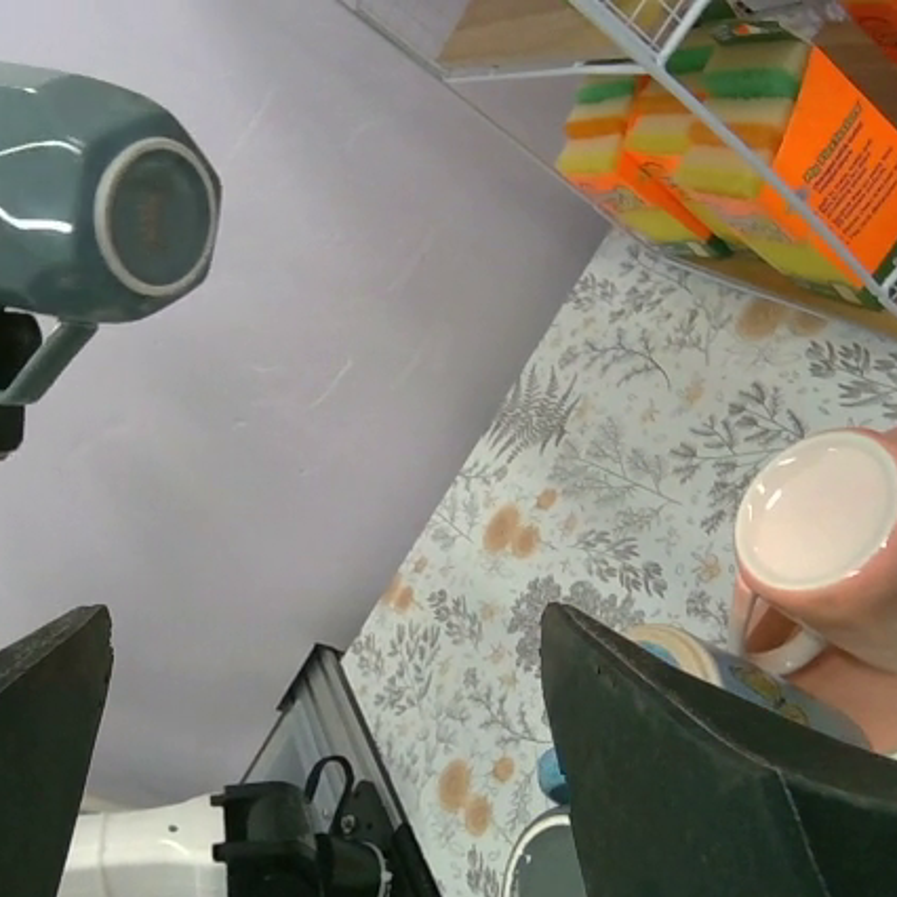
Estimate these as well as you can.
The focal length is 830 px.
Query: How far should I advance the hand so its fingertips are level with the pink mug @ (847,516)?
[1] 9.3 inches [2] 1.5 inches [3] 5.0 inches [4] 2.7 inches
Result: 3
Query: Quick one: lateral offset from the jaws to the pink mug @ (847,516)?
[1] right by 8.1 inches [2] left by 8.1 inches
Result: 1
